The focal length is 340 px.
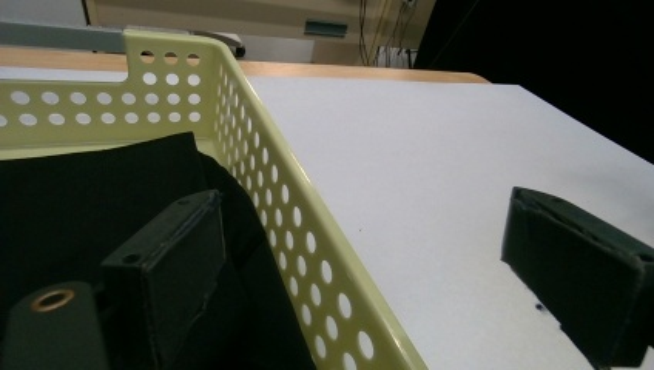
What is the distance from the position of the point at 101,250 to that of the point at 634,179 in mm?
578

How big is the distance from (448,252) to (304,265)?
5.81 inches

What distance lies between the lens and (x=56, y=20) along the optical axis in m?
1.063

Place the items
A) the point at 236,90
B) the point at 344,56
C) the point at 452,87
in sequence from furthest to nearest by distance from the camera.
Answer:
1. the point at 344,56
2. the point at 452,87
3. the point at 236,90

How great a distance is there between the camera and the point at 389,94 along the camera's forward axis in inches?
18.26

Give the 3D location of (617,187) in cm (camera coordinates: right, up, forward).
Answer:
(35.4, -0.3, 40.5)

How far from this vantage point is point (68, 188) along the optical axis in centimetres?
18.4

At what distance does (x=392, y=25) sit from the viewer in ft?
5.325

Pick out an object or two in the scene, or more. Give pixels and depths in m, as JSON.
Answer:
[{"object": "basket wall", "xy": [262, 162], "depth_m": 0.180}, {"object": "black cloth", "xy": [85, 191], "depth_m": 0.187}]

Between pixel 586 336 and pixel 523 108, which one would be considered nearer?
pixel 586 336

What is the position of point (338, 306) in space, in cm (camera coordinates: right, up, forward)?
(0.4, -4.4, 12.3)

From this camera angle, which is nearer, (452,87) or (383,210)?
(383,210)

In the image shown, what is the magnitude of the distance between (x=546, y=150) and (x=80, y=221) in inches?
19.72

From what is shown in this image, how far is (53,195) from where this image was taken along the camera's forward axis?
17.9 cm

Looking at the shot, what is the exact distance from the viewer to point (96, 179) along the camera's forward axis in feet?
0.636

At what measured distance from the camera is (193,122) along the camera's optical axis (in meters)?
0.272

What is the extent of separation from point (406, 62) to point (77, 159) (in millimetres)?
2313

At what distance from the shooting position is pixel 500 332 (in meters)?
0.208
